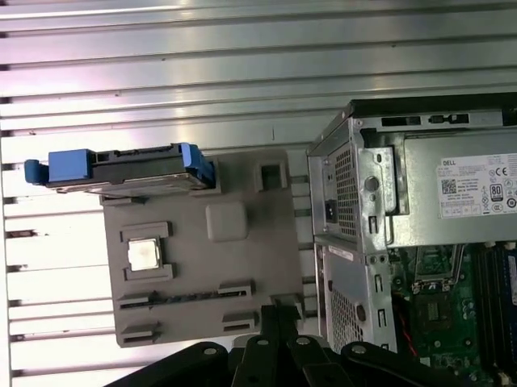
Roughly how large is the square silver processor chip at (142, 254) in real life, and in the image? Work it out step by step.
True span ≈ 3.5 cm
Endpoints: (128, 256), (159, 252)
Span in pixels = √((159 − 128)² + (256 − 252)²) = 31 px
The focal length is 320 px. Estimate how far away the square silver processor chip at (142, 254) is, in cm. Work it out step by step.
Depth = focal length × true span ÷ span in pixels = 320 × 3.5 ÷ 31 = 36.1 cm
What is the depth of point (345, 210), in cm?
28.6
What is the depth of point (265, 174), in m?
0.348
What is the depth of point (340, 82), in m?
0.387
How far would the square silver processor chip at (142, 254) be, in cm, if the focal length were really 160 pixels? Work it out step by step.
Depth = focal length × true span ÷ span in pixels = 160 × 3.5 ÷ 31 = 18.1 cm
